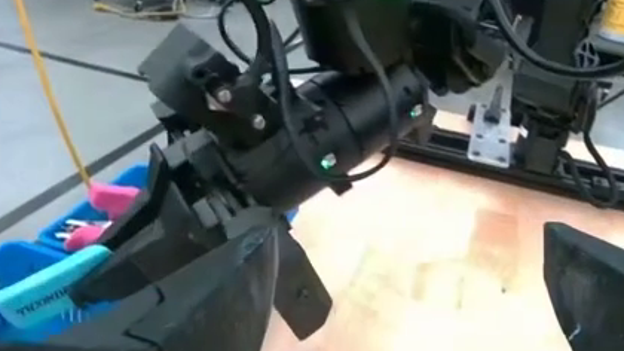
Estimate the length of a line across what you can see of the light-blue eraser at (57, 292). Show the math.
Real span ≈ 2.5 cm
Edge pixels: (46, 268), (67, 311)
Span in the image = sqrt((67 - 46)^2 + (311 - 268)^2) = 48 px
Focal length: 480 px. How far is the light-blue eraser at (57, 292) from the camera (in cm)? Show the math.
Depth = focal length * real span / span in the image = 480 * 2.5 / 48 = 25.0 cm
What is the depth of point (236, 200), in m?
0.232
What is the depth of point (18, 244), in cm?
31.5
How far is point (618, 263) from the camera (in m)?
0.081
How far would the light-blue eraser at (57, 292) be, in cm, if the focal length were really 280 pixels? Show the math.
Depth = focal length * real span / span in the image = 280 * 2.5 / 48 = 14.6 cm
